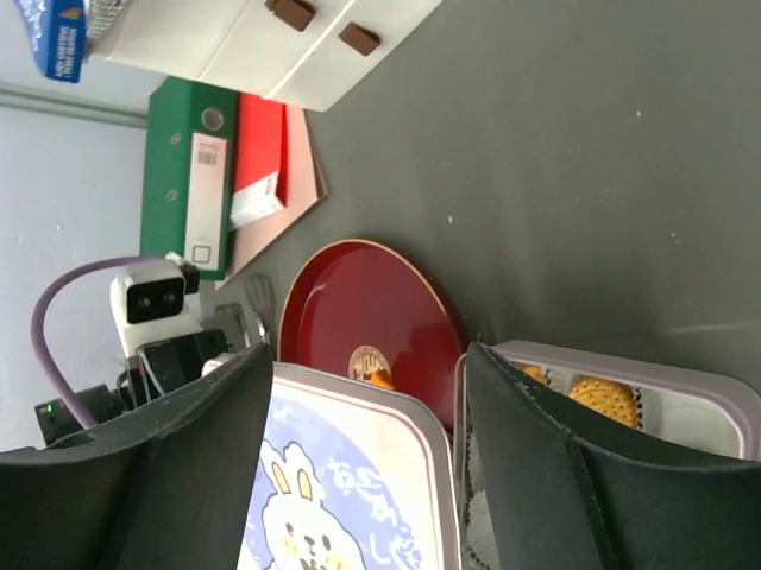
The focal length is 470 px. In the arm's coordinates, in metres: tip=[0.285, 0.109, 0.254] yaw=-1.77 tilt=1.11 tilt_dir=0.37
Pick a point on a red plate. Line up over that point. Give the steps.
Red plate: at (363, 314)
Going straight down, the gripper lands at: (634, 315)
Offset right in the image ≈ -0.276 m
Offset up in the image ≈ -0.015 m
Image right, in the arm's axes = (cos(yaw), sin(yaw)) = (cos(-1.77), sin(-1.77)) = (-0.198, -0.980)
Image up, in the arm's axes = (-sin(yaw), cos(yaw)) = (0.980, -0.198)
Move = offset right × image right + offset up × image up = -0.276 × (-0.198, -0.980) + (-0.015) × (0.980, -0.198) = (0.040, 0.273) m
Goal = tip + move = (0.285, 0.109) + (0.040, 0.273) = (0.325, 0.382) m
Length of the move = √(0.040² + 0.273²) = 0.276 m
Lined up already (within 0.02 m)? 0.276 ≥ 0.02, so no
